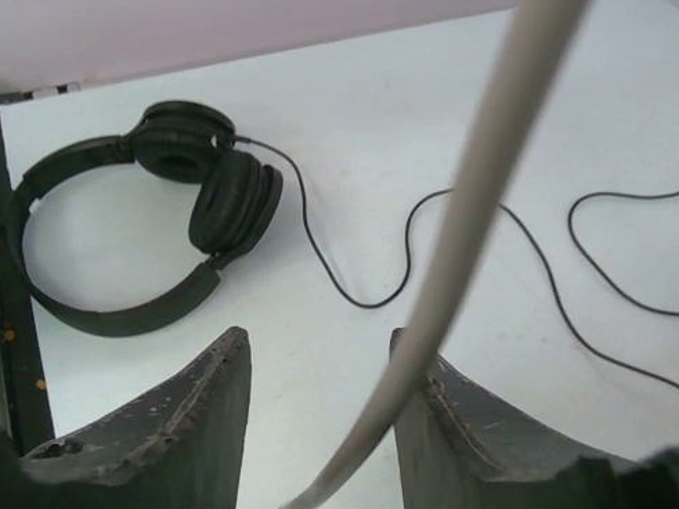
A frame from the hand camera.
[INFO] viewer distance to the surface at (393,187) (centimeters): 46
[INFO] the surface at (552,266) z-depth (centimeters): 42
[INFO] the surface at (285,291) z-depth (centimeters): 39
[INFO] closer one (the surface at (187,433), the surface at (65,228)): surface at (187,433)
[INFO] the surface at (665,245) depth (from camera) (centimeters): 44
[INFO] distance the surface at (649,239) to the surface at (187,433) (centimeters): 44
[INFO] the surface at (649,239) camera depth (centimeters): 44
